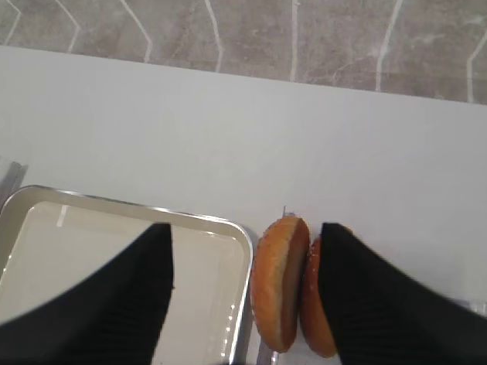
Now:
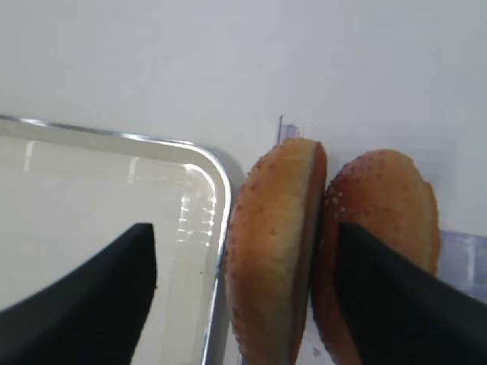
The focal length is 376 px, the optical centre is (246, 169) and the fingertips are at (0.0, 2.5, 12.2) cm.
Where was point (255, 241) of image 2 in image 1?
[265, 259]
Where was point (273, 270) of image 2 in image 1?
[273, 271]
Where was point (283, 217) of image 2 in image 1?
[279, 249]
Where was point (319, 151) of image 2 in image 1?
[301, 222]
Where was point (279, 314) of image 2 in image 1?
[276, 293]
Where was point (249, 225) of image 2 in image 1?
[262, 253]
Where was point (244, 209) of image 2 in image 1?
[261, 247]
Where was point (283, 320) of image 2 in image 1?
[278, 297]
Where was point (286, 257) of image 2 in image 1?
[279, 265]
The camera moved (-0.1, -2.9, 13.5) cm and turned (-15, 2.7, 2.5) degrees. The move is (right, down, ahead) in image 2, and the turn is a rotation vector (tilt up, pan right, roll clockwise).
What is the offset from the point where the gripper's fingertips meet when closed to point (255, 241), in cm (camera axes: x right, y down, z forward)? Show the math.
Match in image 1: (265, 259)
Lens distortion: small
Without the rotation = (265, 259) rotated by (15, -2.7, -2.5) degrees = (249, 158)
Parallax in y = 158 - 241 = -83 px
Pixels from centre = 158 - 169 = -11 px
Depth = (focal length × move down - pixels from centre × move ahead) / parallax = (376 × (-2.9) - (-11) × 13.5) / (-83) = (-1090.4 - (-148.5)) / (-83) = -941.9 / (-83) = 11.3 cm
Right of the camera = (x - centre x) × depth / focal length = (255 - 246) × 11.3 / 376 = 0.3 cm
Down from the camera = (y - centre y) × depth / focal length = (241 - 169) × 11.3 / 376 = 2.2 cm
Offset = (right, down, depth) - fingertips = (0.3, 2.2, 11.3) - (0.0, 2.5, 12.2) = (0.3, -0.3, -0.9) cm
Between the fingers? yes
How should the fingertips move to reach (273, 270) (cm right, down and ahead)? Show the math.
Match in image 1: (273, 271)
Lens distortion: small
Without the rotation = (273, 271) rotated by (15, -2.7, -2.5) degrees = (257, 169)
Parallax in y = 169 - 270 = -101 px
Pixels from centre = 169 - 169 = 0 px
Depth = (focal length × move down - pixels from centre × move ahead) / parallax = (376 × (-2.9) - 0 × 13.5) / (-101) = (-1090.4 - 0) / (-101) = -1090.4 / (-101) = 10.8 cm
Right of the camera = (x - centre x) × depth / focal length = (273 - 246) × 10.8 / 376 = 0.8 cm
Down from the camera = (y - centre y) × depth / focal length = (270 - 169) × 10.8 / 376 = 2.9 cm
Offset = (right, down, depth) - fingertips = (0.8, 2.9, 10.8) - (0.0, 2.5, 12.2) = (0.8, 0.4, -1.4) cm
Between the fingers? yes
